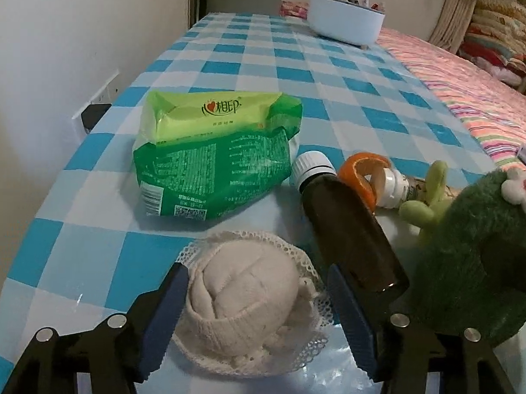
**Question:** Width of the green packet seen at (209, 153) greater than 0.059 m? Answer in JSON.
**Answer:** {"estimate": true}

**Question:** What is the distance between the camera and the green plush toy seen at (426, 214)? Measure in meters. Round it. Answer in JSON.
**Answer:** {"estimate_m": 0.15}

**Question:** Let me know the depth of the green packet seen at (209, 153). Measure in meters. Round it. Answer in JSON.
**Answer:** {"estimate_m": 0.18}

